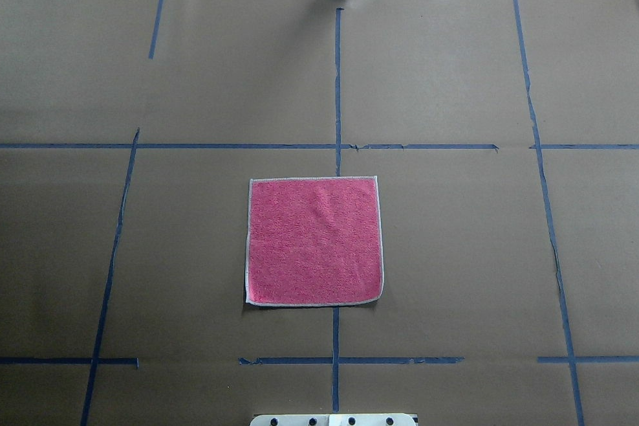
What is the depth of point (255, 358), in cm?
75.6
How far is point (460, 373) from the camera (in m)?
0.751
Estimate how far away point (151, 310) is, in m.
0.783
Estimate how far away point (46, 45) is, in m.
0.975
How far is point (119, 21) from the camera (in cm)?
99.6
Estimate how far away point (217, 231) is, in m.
0.830
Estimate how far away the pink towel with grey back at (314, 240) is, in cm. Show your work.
Endpoints: (246, 242), (381, 239)
Actual size ≈ 24.7 cm
Size in pixels = √((381 − 246)² + (242 − 239)²) = 135 px
Focal length ≈ 450 px
Depth = focal length × actual size / size in pixels = 450 × 24.7 / 135 = 82.3 cm
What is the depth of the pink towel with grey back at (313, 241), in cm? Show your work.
Endpoints: (311, 177), (315, 305)
Actual size ≈ 23.9 cm
Size in pixels = √((315 − 311)² + (305 − 177)²) = 128 px
Depth = focal length × actual size / size in pixels = 450 × 23.9 / 128 = 84.0 cm
